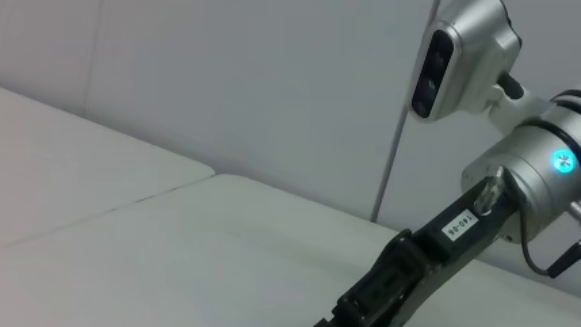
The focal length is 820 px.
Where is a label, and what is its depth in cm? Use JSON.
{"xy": [465, 220], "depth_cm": 46.9}
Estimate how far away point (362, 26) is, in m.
0.82
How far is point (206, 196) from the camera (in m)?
0.80
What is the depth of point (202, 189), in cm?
81.9
